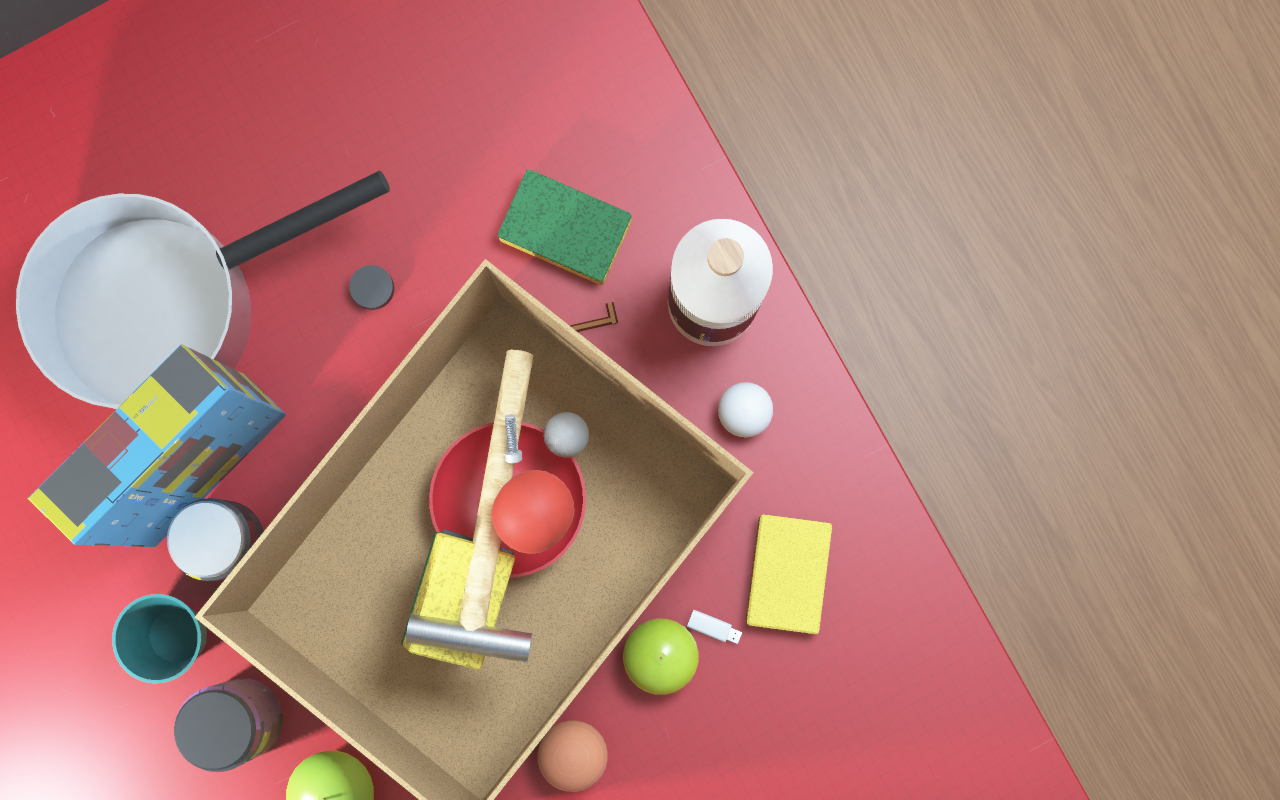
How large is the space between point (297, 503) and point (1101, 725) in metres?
1.341

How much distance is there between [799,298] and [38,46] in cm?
79.1

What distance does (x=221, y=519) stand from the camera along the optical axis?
6.432 ft

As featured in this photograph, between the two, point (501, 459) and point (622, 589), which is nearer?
point (501, 459)

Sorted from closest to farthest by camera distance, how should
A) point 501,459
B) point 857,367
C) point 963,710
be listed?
1. point 501,459
2. point 963,710
3. point 857,367

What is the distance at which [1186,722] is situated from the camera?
2.792m

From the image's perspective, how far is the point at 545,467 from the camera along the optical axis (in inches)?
80.92

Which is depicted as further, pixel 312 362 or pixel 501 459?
pixel 312 362

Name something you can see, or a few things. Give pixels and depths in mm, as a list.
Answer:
- cap (371, 287): 2063 mm
- plug (713, 627): 2046 mm

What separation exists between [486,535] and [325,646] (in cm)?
24.7

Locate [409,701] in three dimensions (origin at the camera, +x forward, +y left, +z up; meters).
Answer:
(2.046, 0.222, -0.291)

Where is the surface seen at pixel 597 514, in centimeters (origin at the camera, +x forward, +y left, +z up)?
(206.0, 4.1, -11.1)

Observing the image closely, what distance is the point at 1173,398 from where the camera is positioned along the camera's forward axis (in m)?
2.825

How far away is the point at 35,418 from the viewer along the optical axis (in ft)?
6.789

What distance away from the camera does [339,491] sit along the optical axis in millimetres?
2035

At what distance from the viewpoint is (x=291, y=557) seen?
205.7cm

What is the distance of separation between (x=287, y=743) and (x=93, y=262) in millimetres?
506

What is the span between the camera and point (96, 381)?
2.068 m
